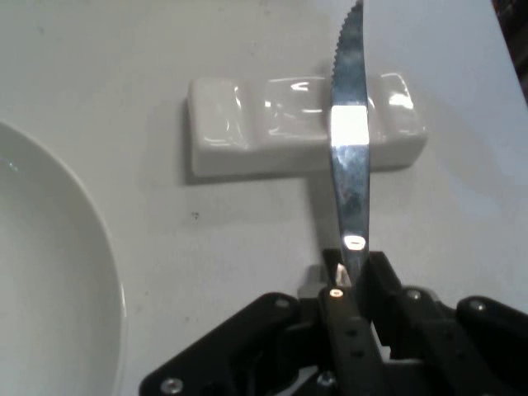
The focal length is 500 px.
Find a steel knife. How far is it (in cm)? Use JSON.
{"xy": [349, 157], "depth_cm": 19.0}
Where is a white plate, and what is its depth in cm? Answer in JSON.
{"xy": [49, 272], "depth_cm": 17.9}
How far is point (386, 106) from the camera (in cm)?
21.2
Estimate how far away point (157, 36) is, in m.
0.233
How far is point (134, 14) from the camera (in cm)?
23.6
